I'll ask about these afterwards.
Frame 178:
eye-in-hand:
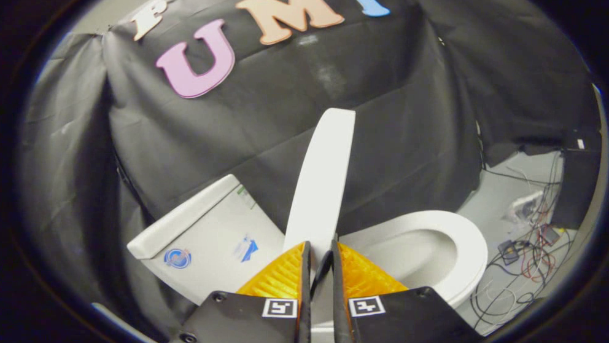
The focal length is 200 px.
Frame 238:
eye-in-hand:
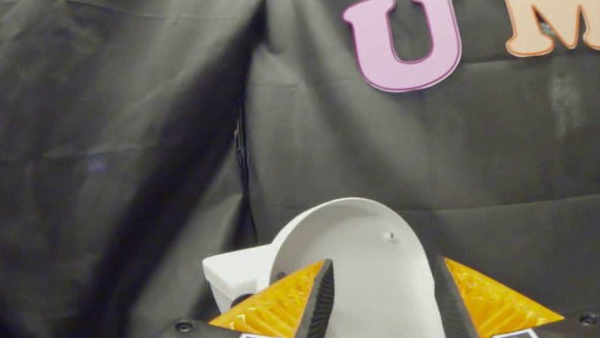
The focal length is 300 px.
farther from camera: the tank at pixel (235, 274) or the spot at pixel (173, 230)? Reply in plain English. I think the spot at pixel (173, 230).
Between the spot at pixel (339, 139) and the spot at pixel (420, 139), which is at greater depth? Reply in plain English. The spot at pixel (339, 139) is further away.
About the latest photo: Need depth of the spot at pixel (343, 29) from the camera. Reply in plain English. I'd say 69.1 centimetres.
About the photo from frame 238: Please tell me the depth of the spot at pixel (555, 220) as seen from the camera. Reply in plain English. That's 42.9 centimetres.
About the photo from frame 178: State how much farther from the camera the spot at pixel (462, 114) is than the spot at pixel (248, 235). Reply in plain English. By about 27.4 centimetres.
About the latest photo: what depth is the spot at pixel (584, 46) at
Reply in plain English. It's about 34.1 centimetres away.
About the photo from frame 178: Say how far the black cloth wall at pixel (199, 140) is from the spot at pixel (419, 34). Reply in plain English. Roughly 98.2 centimetres in a straight line.
